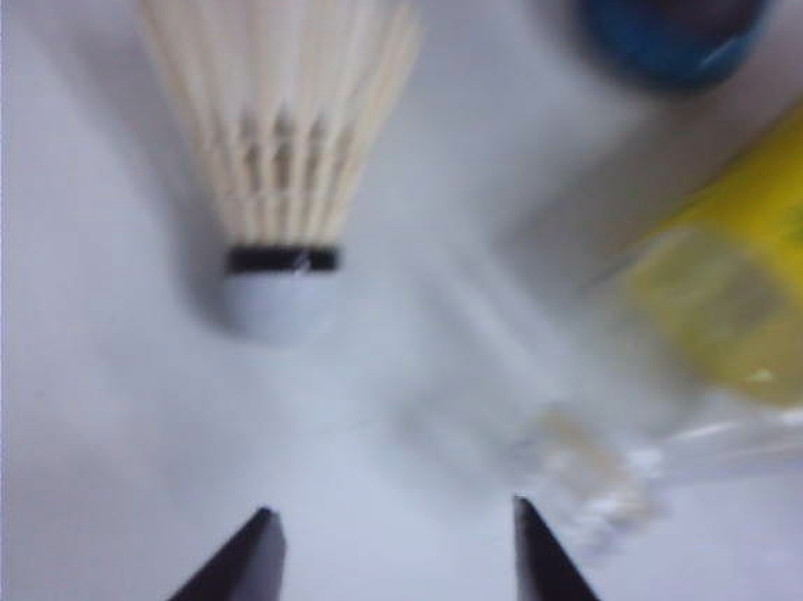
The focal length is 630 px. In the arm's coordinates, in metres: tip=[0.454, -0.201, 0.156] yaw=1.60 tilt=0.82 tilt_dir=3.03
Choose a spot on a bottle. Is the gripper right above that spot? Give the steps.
Bottle: at (742, 294)
Going straight down, the gripper lands at: (378, 497)
Gap right in the image ≈ 0.073 m
Gap up in the image ≈ 0.046 m
Image right, in the arm's axes = (cos(yaw), sin(yaw)) = (cos(1.60), sin(1.60)) = (-0.029, 1.000)
Image up, in the arm's axes = (-sin(yaw), cos(yaw)) = (-1.000, -0.029)
Move = gap right · image right + gap up · image up = 0.073 · (-0.029, 1.000) + 0.046 · (-1.000, -0.029) = (-0.048, 0.072) m
Goal = tip + move = (0.454, -0.201) + (-0.048, 0.072) = (0.406, -0.129) m
Distance to move = √((-0.048)² + 0.072²) = 0.087 m
Lined up (within 0.02 m)? 0.087 ≥ 0.02, so no
